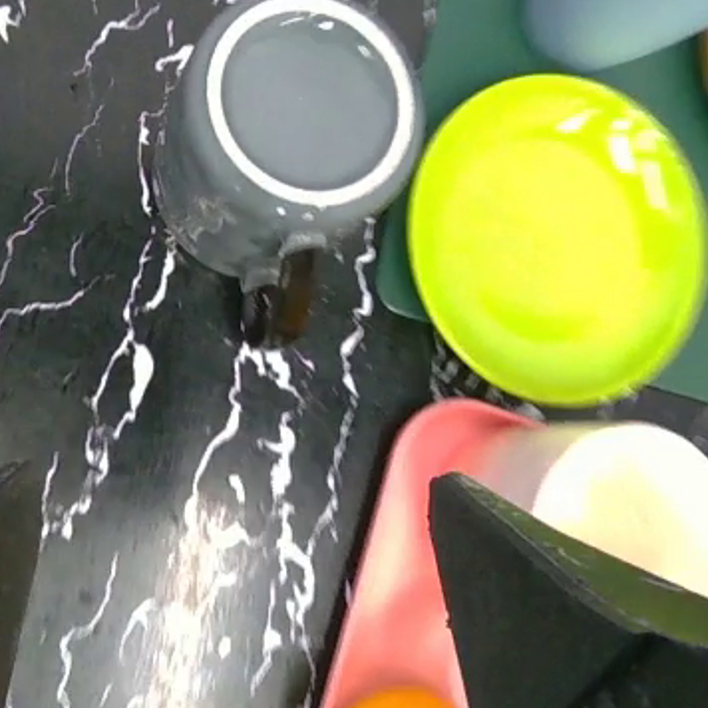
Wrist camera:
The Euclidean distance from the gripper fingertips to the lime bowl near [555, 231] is 27cm.
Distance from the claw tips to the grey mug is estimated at 15cm.
